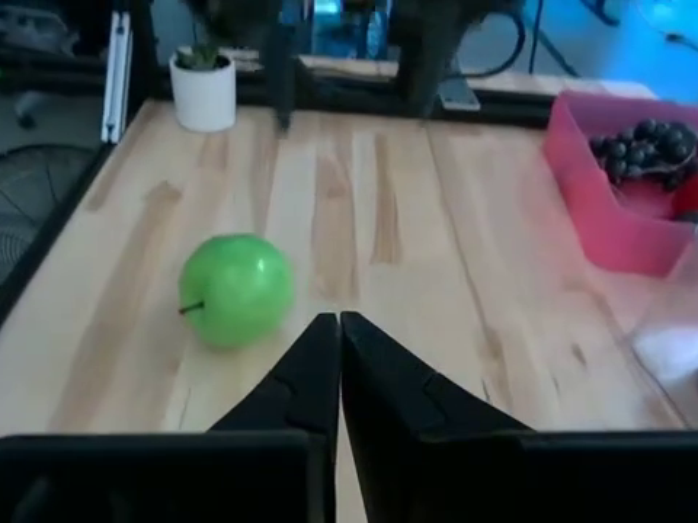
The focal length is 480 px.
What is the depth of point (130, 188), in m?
0.49
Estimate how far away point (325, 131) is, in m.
0.60
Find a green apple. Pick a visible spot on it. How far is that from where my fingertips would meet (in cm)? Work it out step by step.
Where the fingertips would meet: pixel (348, 338), depth ~ 10.9 cm
Green apple: pixel (236, 278), depth ~ 31.9 cm
Forward = object depth - fingertip depth = 31.9 - 10.9 = 21.0 cm
Right of the fingertips ~ -5.5 cm
Down from the fingertips ~ -0.5 cm
Distance = sqrt(forward**2 + right**2 + down**2) = sqrt(21.0**2 + (-5.5)**2 + (-0.5)**2) = 21.7 cm
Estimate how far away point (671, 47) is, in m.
3.46
